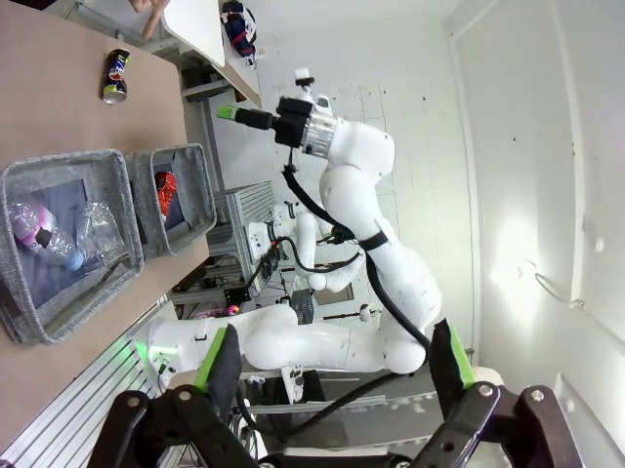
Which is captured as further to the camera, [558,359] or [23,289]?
[558,359]

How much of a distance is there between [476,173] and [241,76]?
2.475m

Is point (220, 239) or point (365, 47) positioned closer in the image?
point (220, 239)

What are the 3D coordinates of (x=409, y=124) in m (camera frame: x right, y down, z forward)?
(0.967, -1.193, 3.421)

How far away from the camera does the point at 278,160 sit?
11.859ft

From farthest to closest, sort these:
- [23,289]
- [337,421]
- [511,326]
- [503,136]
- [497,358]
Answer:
1. [337,421]
2. [497,358]
3. [511,326]
4. [503,136]
5. [23,289]

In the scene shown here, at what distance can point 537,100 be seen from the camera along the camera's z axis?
6.569 ft

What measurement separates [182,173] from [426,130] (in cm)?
308.7

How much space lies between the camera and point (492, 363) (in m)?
3.364

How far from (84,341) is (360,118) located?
3.399m

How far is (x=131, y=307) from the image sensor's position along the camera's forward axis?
2.051 ft

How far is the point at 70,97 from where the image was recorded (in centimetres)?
47.9

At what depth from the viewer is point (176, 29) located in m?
0.926

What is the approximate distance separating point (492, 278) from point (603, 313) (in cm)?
171.3

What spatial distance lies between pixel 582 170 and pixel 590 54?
70.9 centimetres

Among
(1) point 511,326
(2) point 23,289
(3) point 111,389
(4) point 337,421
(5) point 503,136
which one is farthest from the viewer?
(4) point 337,421

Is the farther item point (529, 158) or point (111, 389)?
point (529, 158)

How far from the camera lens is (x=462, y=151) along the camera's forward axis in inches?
134.84

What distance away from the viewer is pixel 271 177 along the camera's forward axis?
3665mm

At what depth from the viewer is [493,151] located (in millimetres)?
2873

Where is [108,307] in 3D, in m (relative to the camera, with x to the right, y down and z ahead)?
(-0.369, 0.120, 0.552)

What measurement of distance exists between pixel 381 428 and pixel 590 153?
124.68 inches

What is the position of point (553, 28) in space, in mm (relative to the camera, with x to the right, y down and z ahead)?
(1498, -1336, 1567)
